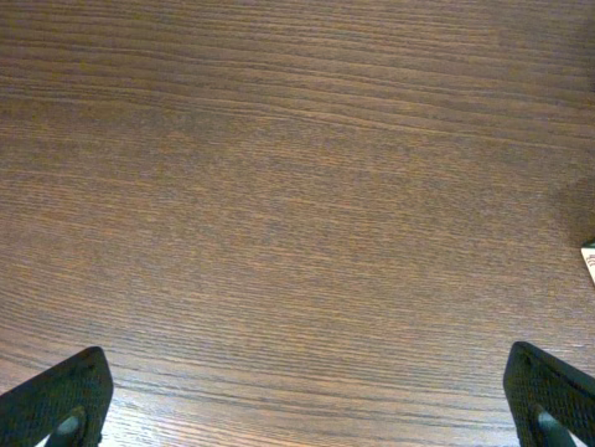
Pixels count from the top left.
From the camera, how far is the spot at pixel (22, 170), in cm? 24.9 centimeters
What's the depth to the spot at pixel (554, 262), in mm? 207 millimeters
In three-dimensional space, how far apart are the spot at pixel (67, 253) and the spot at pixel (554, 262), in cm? 27.5 centimeters
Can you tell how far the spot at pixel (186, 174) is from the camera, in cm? 23.5 centimeters
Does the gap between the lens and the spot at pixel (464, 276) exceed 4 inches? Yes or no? Yes
